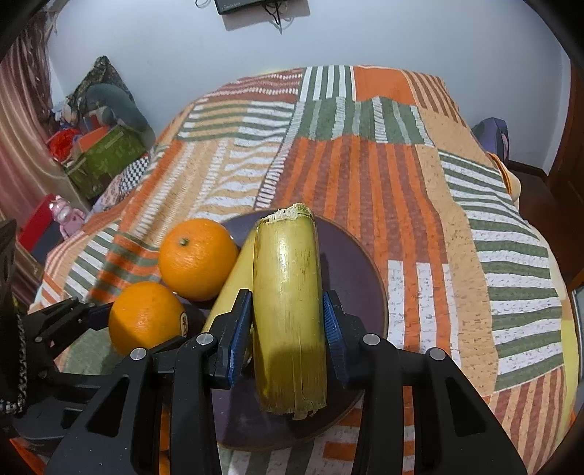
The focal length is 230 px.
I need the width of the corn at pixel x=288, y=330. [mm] It's about 33 mm across.
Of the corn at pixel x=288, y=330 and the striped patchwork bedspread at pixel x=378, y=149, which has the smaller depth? I'd say the corn.
